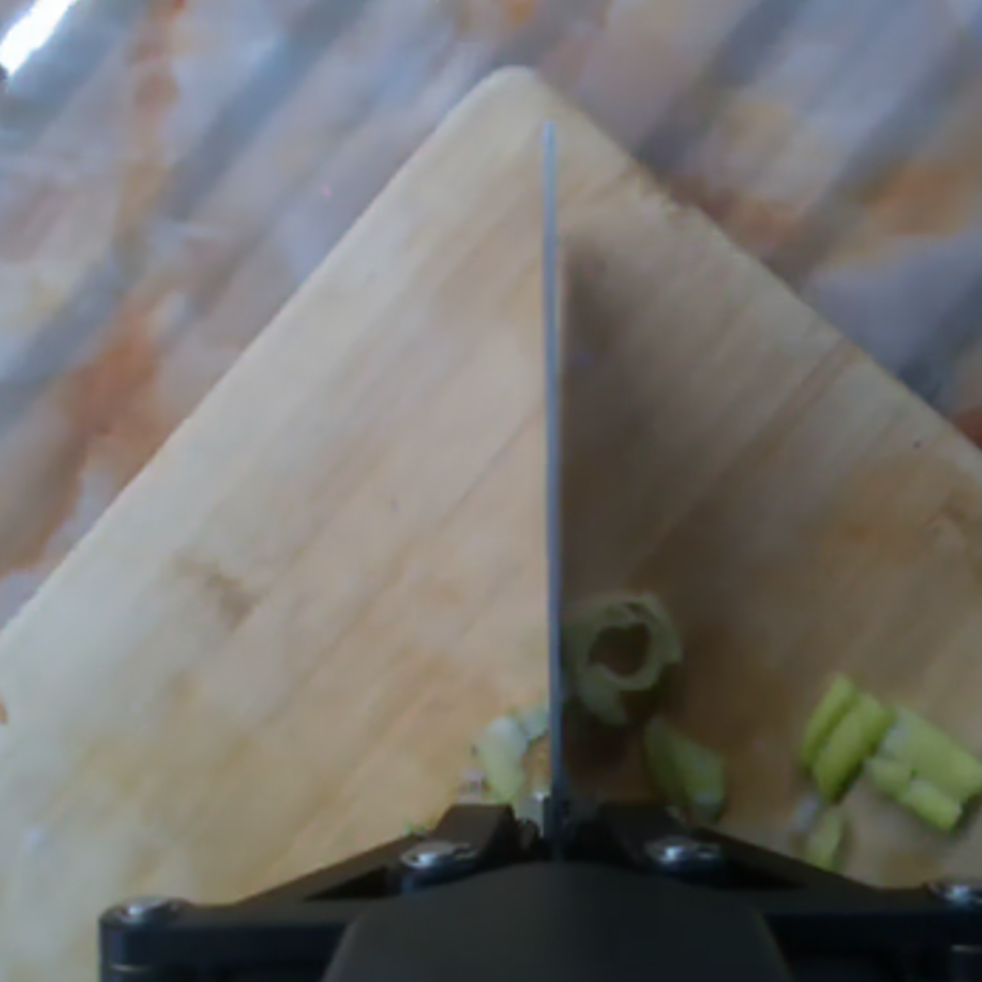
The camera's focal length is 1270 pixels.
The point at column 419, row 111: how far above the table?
About 0.000 m
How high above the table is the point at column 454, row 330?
About 0.017 m
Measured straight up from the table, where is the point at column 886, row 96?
About 0.000 m
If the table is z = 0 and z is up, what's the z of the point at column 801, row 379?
About 0.017 m
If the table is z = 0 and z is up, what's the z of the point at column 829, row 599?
About 0.017 m
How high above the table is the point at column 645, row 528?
About 0.017 m
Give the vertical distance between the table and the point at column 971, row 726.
About 0.017 m
